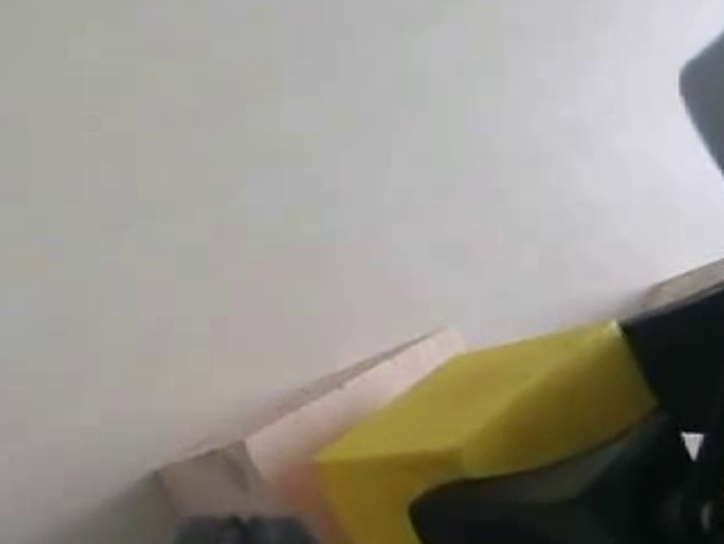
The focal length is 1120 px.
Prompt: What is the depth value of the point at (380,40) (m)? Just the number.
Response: 0.462

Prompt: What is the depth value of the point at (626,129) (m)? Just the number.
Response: 0.511

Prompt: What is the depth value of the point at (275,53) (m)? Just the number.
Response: 0.436

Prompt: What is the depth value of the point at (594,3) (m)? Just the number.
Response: 0.522

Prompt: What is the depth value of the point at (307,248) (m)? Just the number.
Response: 0.420

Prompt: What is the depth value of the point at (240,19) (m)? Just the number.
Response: 0.433

